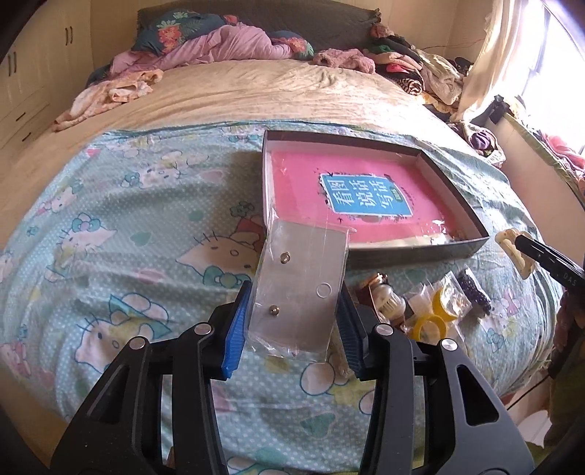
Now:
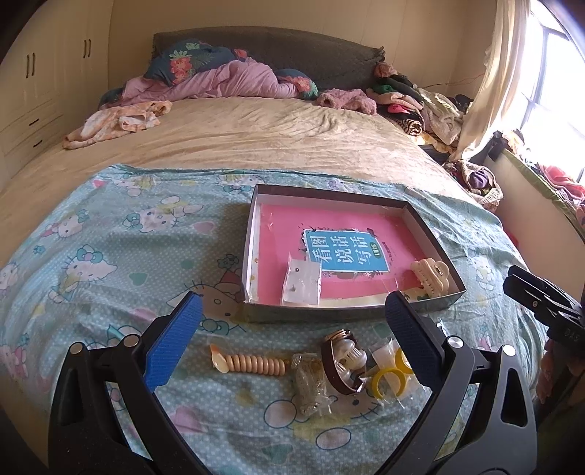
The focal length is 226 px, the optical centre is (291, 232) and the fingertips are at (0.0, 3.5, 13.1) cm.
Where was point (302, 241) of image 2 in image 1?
[320, 185]
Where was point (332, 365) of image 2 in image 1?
[372, 314]
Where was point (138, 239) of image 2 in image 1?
[138, 197]
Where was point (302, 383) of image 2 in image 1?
[339, 340]
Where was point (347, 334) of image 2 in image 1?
[383, 279]
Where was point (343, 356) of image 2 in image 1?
[382, 303]
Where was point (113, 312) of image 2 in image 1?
[114, 279]
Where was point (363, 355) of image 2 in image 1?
[402, 302]
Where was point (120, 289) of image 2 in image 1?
[121, 253]
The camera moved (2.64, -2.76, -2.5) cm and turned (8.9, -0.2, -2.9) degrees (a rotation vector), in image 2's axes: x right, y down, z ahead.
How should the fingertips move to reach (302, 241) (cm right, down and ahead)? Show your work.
In image 1: (320, 185)
Lens distortion: small
Corrected for the turn = (320, 185) rotated by (-8.9, 0.2, 2.9) degrees = (322, 222)
Shift in x = 322 − 302 = 20 px
Pixels from centre = 322 − 291 = 31 px
Depth = (focal length × move right − pixels from centre × move ahead) / shift = (226 × 2.64 − 31 × (-2.5)) / 20 = (596.64 − (-77.5)) / 20 = 674.14 / 20 = 33.7 cm
Right of the camera = (x − centre x) × depth / focal length = (302 − 291) × 33.7 / 226 = 1.6 cm
Down from the camera = (y − centre y) × depth / focal length = (241 − 232) × 33.7 / 226 = 1.3 cm
From the fingertips = (right, down, depth) − fingertips = (1.6, 1.3, 33.7) − (0.0, 3.5, 13.1) = (1.6, -2.2, 20.6) cm
Between the fingers? no
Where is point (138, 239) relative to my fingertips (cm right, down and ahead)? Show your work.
In image 1: (138, 197)
Lens distortion: too large to triangulate
Depth by eye ≈ 27.0 cm
Right of the camera ≈ -22.2 cm
Down from the camera ≈ 1.0 cm
From the fingertips = (right, down, depth) − fingertips = (-22.2, 1.0, 27.0) − (0.0, 3.5, 13.1) = (-22.2, -2.5, 13.9) cm
Between the fingers? no
